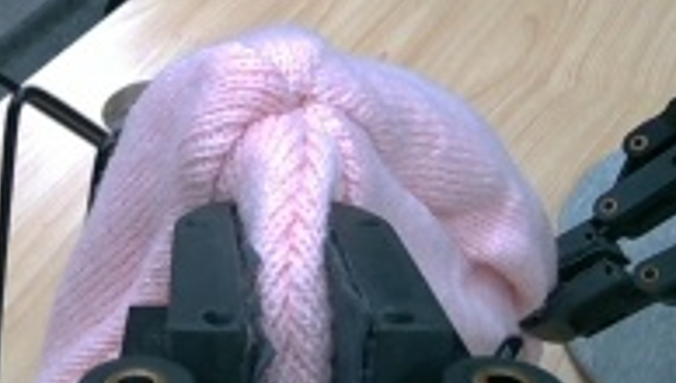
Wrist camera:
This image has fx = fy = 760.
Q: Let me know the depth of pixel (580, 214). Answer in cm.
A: Roughly 38.0 cm.
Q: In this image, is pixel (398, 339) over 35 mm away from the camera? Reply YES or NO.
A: YES.
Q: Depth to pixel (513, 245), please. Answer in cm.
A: Roughly 15.3 cm.
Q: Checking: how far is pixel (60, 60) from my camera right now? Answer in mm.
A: Roughly 471 mm.
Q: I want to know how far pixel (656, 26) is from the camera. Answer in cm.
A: Roughly 48.7 cm.
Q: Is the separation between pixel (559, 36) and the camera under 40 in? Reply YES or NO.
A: YES.
